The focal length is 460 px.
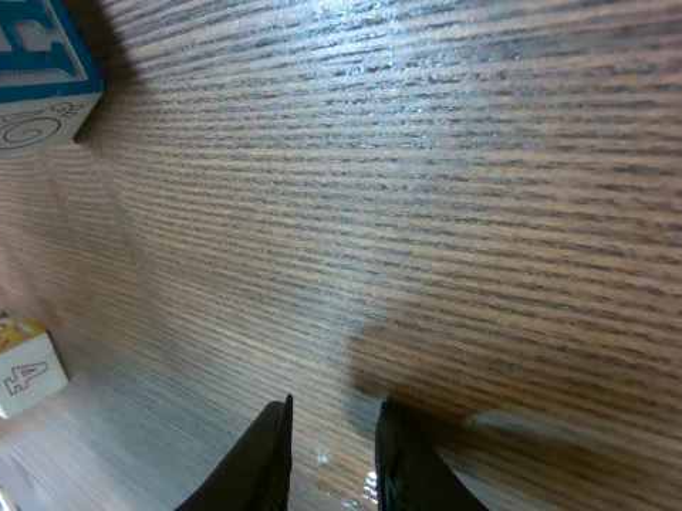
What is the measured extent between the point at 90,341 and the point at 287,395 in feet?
0.37

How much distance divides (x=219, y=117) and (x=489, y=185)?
55mm

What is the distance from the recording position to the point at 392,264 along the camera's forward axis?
0.263 ft

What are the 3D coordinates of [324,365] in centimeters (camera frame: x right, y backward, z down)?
(-0.4, -10.2, 2.4)

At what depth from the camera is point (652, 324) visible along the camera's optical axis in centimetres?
5.9

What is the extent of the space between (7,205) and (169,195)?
0.11 m

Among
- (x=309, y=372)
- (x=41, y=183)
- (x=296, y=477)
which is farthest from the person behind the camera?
(x=41, y=183)

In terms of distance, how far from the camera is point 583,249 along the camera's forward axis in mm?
61

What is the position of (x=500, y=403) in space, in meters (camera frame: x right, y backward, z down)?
(0.027, -0.078, 0.025)

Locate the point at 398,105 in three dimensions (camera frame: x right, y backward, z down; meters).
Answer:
(0.008, -0.068, -0.022)

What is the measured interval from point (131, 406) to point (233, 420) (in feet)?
0.24

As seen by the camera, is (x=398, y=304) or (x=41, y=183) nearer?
(x=398, y=304)

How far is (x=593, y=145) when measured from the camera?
5.5 cm

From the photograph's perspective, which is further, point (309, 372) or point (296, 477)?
point (296, 477)

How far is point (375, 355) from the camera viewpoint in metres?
0.09

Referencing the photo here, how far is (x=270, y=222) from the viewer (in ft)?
0.31

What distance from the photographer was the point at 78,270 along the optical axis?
16.2cm

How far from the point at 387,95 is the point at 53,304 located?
0.18 meters

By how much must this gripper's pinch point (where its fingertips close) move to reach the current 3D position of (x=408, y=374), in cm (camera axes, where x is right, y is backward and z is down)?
(1.4, 0.7, -1.2)

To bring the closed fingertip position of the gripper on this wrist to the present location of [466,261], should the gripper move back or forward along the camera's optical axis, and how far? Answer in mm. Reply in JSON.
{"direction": "back", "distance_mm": 23}

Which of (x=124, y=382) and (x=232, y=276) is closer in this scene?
(x=232, y=276)

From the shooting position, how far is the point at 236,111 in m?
0.09

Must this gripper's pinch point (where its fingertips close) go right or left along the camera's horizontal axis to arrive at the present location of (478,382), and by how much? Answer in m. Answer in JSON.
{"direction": "right", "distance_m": 0.025}

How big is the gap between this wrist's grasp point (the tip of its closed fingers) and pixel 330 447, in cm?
2.3

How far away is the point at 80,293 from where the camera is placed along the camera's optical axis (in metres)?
0.17

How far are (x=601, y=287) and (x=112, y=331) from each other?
15.9 cm

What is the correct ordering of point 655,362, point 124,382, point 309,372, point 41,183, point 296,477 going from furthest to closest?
point 124,382 → point 41,183 → point 296,477 → point 309,372 → point 655,362
